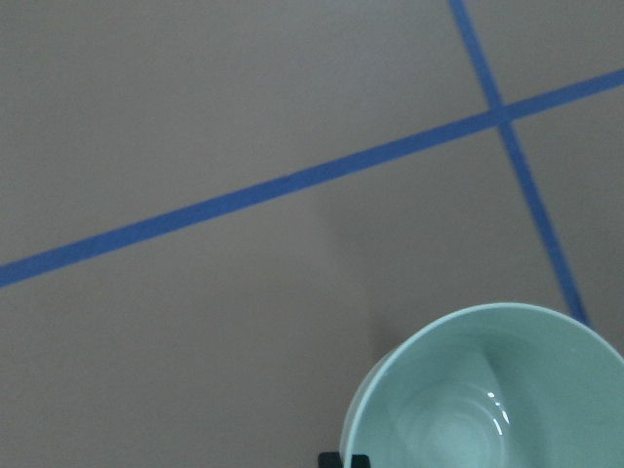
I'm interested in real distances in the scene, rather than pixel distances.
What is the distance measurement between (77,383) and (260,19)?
22.1cm

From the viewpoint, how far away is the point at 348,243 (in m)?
0.252

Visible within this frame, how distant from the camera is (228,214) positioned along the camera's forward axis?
24.5 centimetres

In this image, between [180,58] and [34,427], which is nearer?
[34,427]

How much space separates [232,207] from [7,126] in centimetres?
12.4

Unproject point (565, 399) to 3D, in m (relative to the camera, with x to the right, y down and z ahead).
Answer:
(0.113, 0.073, 0.201)

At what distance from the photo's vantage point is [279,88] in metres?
0.260

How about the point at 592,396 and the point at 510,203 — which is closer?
the point at 592,396

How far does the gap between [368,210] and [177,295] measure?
0.372ft

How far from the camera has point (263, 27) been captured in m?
0.264

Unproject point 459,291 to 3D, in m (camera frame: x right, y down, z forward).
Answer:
(0.084, 0.031, 0.257)

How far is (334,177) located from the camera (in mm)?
256

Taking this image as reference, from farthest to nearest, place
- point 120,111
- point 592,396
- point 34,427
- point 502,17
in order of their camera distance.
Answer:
1. point 502,17
2. point 120,111
3. point 34,427
4. point 592,396

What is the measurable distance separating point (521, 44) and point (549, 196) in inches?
3.93

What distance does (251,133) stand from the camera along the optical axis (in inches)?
9.99

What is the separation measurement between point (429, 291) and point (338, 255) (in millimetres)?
55

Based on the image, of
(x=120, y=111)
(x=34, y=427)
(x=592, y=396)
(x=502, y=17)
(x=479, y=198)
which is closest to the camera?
(x=592, y=396)

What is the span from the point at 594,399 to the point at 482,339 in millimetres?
50

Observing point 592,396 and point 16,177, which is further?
point 16,177

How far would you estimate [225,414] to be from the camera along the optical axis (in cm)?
23.0

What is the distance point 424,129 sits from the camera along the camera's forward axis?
0.883ft

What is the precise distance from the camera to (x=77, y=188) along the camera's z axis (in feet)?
0.774

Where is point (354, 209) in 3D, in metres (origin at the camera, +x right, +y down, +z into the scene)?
(0.024, -0.015, 0.256)
